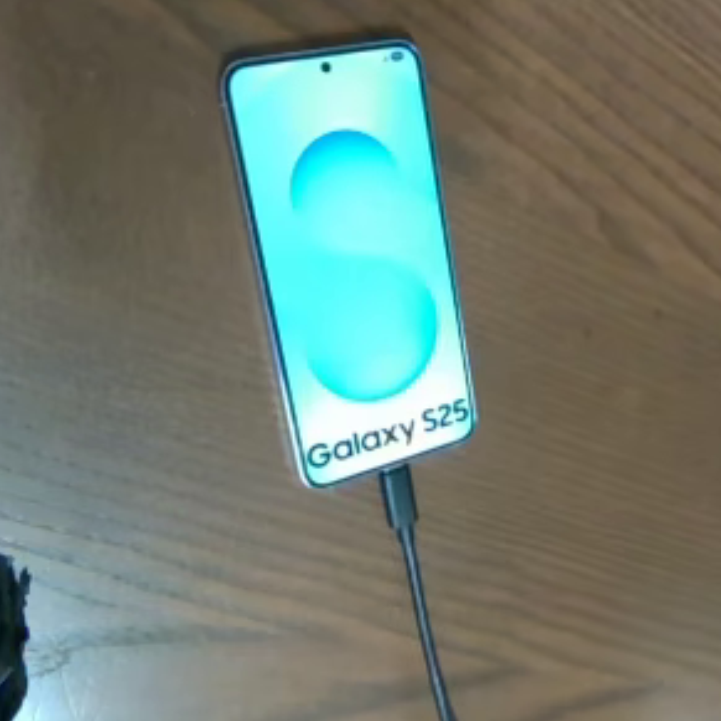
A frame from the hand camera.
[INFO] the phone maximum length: 145 mm
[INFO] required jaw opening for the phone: 69 mm
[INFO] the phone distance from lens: 264 mm
